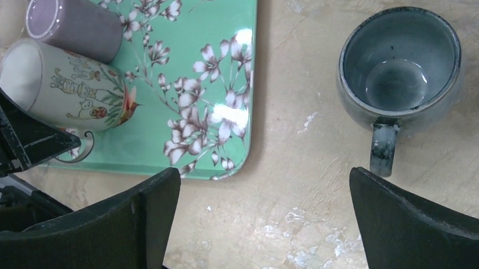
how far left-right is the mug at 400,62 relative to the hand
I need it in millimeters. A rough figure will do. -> right: 127 millimeters
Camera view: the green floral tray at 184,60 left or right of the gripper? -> left
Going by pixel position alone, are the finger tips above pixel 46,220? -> yes
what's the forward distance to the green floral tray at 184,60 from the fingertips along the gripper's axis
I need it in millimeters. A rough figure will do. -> approx. 244 millimeters
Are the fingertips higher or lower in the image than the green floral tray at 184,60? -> lower
